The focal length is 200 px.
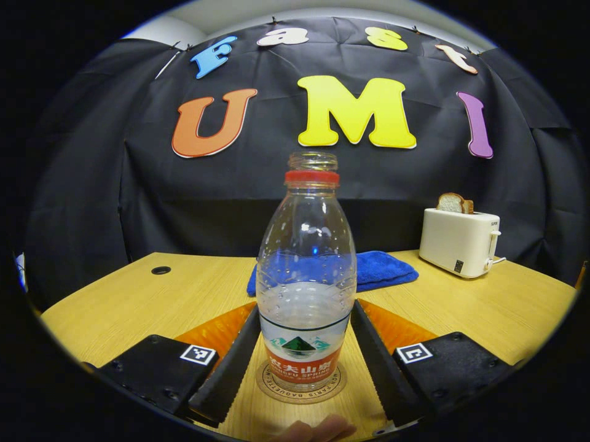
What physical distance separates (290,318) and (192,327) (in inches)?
7.97

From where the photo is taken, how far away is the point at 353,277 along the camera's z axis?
10.1cm

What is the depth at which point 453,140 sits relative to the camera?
1.344 ft

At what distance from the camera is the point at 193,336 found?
3.32 inches

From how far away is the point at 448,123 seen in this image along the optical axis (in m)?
0.403

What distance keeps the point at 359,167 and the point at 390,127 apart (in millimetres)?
175

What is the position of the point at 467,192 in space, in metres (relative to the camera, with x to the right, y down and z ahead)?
(0.537, -0.108, 0.435)

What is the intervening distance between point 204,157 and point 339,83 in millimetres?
474

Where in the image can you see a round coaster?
[286, 393]

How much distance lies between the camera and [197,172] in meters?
0.499

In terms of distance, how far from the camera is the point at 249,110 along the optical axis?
18.89 inches

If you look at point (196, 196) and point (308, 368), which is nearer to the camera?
point (308, 368)

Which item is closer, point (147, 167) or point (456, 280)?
point (456, 280)

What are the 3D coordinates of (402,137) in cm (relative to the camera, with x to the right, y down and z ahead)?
(29.3, -27.0, 44.2)

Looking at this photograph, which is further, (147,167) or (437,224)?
(147,167)

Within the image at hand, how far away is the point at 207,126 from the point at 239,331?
2.014ft

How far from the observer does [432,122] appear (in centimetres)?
41.8

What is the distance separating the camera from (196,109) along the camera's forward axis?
0.494m
